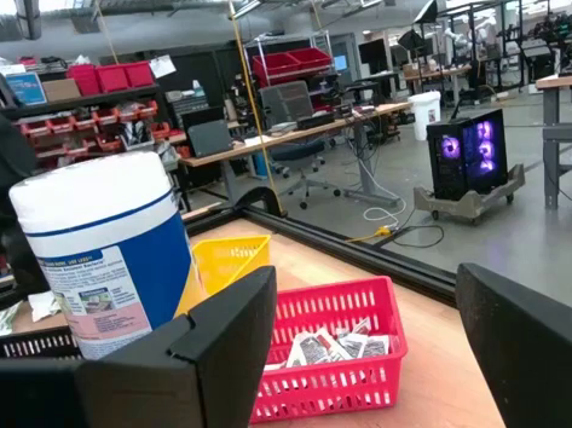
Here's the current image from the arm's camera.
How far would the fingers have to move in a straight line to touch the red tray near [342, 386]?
23 centimetres
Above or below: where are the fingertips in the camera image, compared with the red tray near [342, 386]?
above
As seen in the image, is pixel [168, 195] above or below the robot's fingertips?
above
